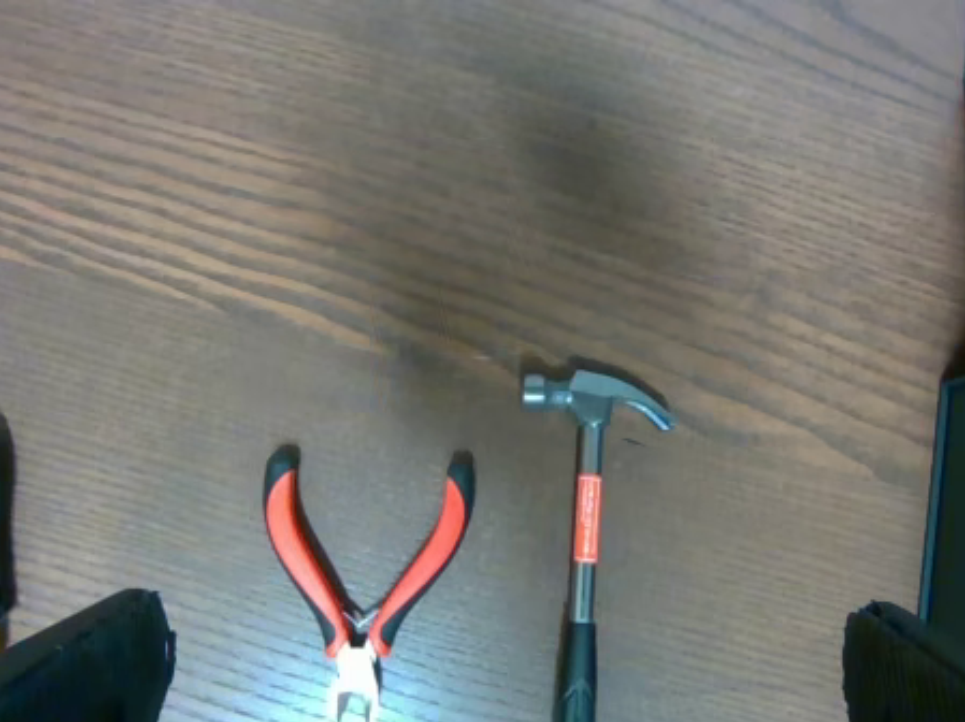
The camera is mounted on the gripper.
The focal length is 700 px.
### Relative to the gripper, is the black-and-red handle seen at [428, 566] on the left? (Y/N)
Y

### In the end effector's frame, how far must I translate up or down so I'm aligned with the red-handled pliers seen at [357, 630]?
down 13.6 centimetres

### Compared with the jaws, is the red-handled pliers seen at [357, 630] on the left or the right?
left

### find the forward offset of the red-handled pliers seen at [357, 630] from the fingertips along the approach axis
13.5 centimetres

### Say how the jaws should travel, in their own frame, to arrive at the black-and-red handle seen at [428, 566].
left 3.3 centimetres, down 11.4 centimetres and forward 14.8 centimetres

